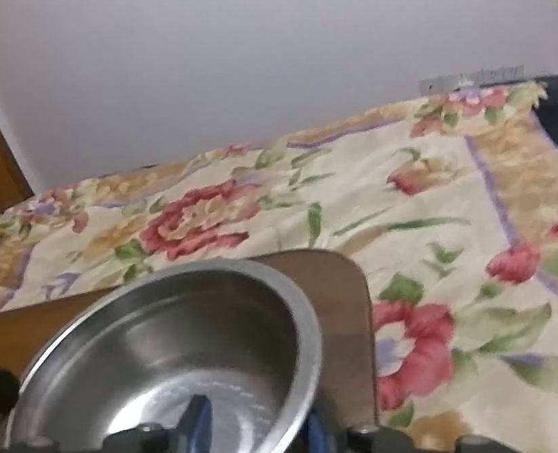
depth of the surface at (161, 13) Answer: 1.74 m
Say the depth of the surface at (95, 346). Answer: 0.19 m
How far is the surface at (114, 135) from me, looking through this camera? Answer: 2.02 m
